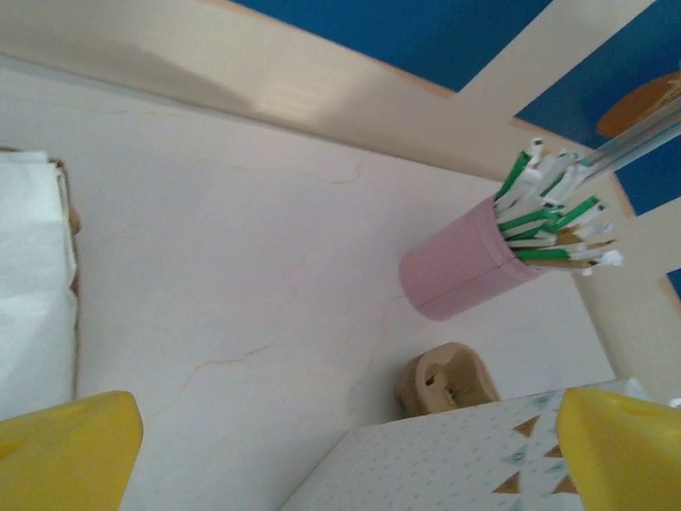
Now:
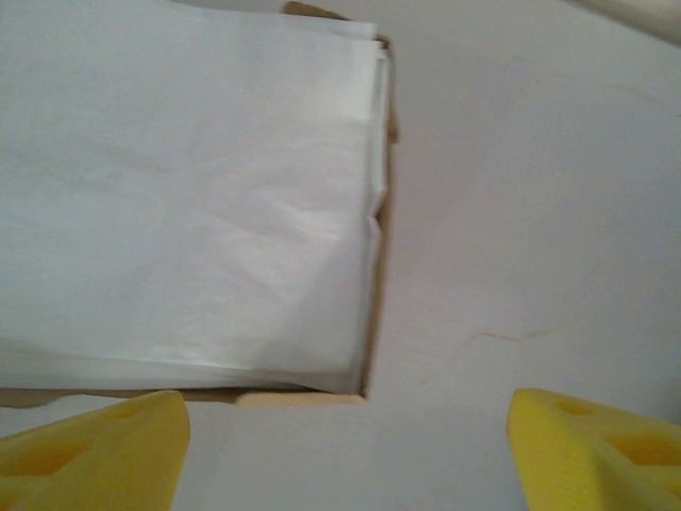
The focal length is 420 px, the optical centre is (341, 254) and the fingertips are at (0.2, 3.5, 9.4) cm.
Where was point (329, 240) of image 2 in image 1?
[35, 315]
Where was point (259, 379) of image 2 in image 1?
out of view
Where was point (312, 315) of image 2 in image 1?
[26, 379]
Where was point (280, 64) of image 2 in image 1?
out of view
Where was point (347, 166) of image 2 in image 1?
[47, 256]
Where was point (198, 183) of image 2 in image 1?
out of view
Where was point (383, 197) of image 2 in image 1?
[75, 273]
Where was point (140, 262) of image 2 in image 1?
out of view
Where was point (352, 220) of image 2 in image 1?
[57, 297]
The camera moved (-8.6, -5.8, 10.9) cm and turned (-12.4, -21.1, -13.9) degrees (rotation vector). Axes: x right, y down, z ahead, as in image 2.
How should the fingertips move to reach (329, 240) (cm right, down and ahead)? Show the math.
Same point in image 1: (35, 315)
Lens distortion: small
Without the rotation = (35, 315) rotated by (12.4, 21.1, 13.9) degrees = (232, 174)
Shift in x = 232 - 329 = -97 px
Pixels from centre = 232 - 341 = -109 px
Depth = (focal length · move right - pixels from centre · move ahead) / shift = (420 · (-8.6) - (-109) · 10.9) / (-97) = (-3612 - (-1188.1)) / (-97) = -2423.9 / (-97) = 25.0 cm
Right of the camera = (x - centre x) · depth / focal length = (329 - 341) · 25.0 / 420 = -0.7 cm
Down from the camera = (y - centre y) · depth / focal length = (240 - 254) · 25.0 / 420 = -0.8 cm
Offset = (right, down, depth) - fingertips = (-0.7, -0.8, 25.0) - (0.2, 3.5, 9.4) = (-0.9, -4.3, 15.6) cm
Between the fingers? no
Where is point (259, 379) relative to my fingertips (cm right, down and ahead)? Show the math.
Same point in image 1: out of view, so can't triangulate
Depth ≈ 22.5 cm
Right of the camera = (x - centre x) · depth / focal length = (259 - 341) · 22.5 / 420 = -4.4 cm
Down from the camera = (y - centre y) · depth / focal length = (379 - 254) · 22.5 / 420 = 6.7 cm
Offset = (right, down, depth) - fingertips = (-4.4, 6.7, 22.5) - (0.2, 3.5, 9.4) = (-4.6, 3.2, 13.1) cm
Between the fingers? no
